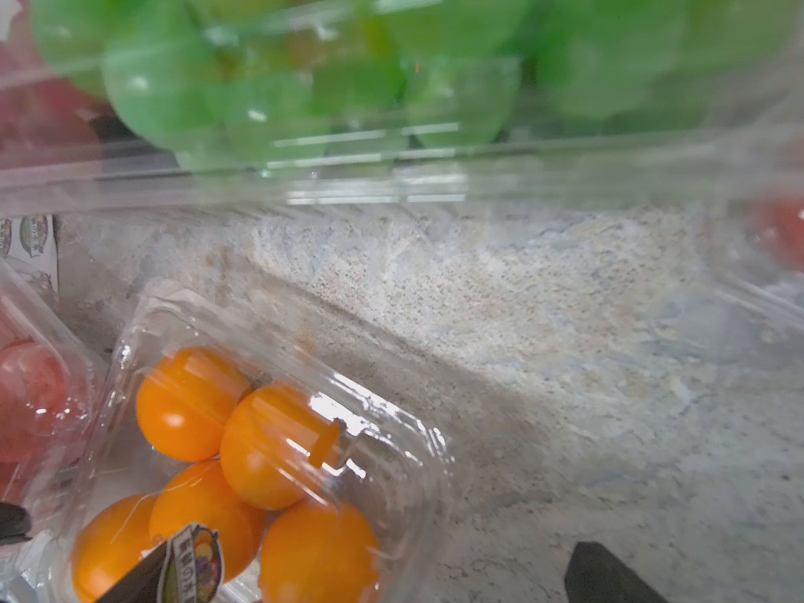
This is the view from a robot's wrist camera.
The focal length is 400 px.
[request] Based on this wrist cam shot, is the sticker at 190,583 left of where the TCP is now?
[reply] yes
